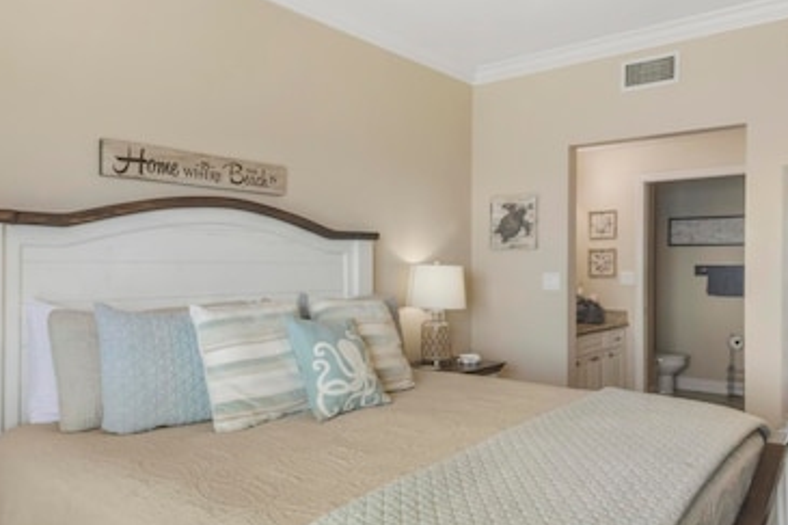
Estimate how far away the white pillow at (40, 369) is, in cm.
208.4
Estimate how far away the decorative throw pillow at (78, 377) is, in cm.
197.9
